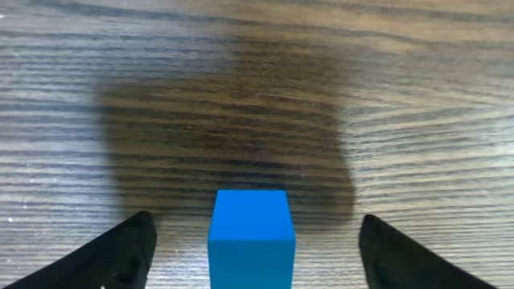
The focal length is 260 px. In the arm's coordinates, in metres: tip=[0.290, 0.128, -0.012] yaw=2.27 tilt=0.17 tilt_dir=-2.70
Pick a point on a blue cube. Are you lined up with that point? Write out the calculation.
Blue cube: at (252, 240)
Where the gripper would land: (256, 227)
Gap right in the picture: about -0.003 m
Gap up in the picture: about 0.013 m, after correcting for the viewing angle (in raw pixels, the point is below the landing spot)
Picture right, in the arm's axes = (cos(yaw), sin(yaw)) = (cos(2.27), sin(2.27)) = (-0.644, 0.765)
Picture up, in the arm's axes = (-sin(yaw), cos(yaw)) = (-0.765, -0.644)
Move = gap right * picture right + gap up * picture up = -0.003 * (-0.644, 0.765) + 0.013 * (-0.765, -0.644) = (-0.008, -0.011) m
New position = tip + move = (0.290, 0.128) + (-0.008, -0.011) = (0.282, 0.117) m
Length of the move = sqrt((-0.008)^2 + (-0.011)^2) = 0.014 m
Lined up (within 0.02 m)? 0.014 < 0.02, so yes
